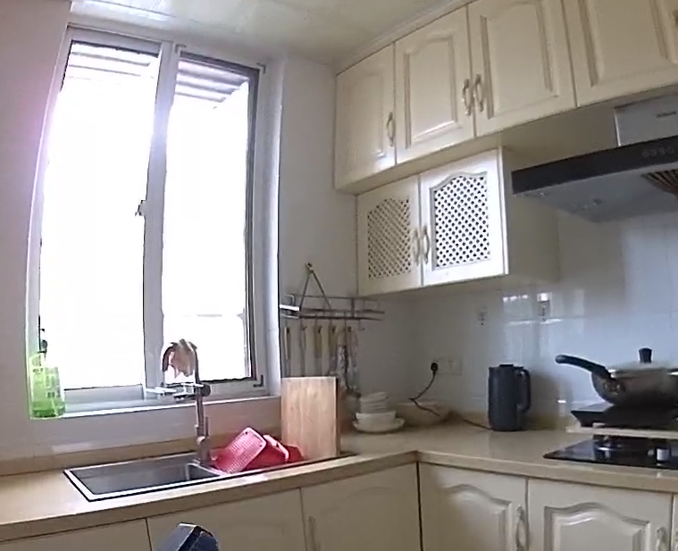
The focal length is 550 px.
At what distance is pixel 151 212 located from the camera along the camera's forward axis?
213.7cm

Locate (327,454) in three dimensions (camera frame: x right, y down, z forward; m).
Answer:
(-0.047, 0.576, 1.802)

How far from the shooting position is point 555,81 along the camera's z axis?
1679 millimetres

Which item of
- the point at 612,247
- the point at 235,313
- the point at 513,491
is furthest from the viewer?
the point at 235,313

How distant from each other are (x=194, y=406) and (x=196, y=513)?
0.638 m

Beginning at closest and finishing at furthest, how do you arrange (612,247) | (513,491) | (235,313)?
(513,491)
(612,247)
(235,313)

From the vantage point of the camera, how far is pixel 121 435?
1764 millimetres

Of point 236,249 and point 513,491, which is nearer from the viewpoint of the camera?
point 513,491

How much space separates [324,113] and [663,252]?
160.4 cm

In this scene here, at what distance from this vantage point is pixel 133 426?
179.0 cm

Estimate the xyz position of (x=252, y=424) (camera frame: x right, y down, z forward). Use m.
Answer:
(-0.323, 0.526, 2.006)

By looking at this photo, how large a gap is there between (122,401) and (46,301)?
0.449 m

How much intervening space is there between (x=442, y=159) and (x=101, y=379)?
59.17 inches

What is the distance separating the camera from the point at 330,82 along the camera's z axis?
2669 mm

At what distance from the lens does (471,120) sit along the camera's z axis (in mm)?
1964

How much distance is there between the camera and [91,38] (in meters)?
2.089

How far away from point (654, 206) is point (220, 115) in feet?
5.918

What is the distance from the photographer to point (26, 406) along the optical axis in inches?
63.30

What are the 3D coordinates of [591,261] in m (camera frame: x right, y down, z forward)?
(0.926, -0.074, 1.976)

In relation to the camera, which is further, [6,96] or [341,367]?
[341,367]

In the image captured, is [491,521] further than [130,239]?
No

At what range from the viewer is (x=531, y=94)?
1750mm

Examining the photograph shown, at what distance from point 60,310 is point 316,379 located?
95.7 cm
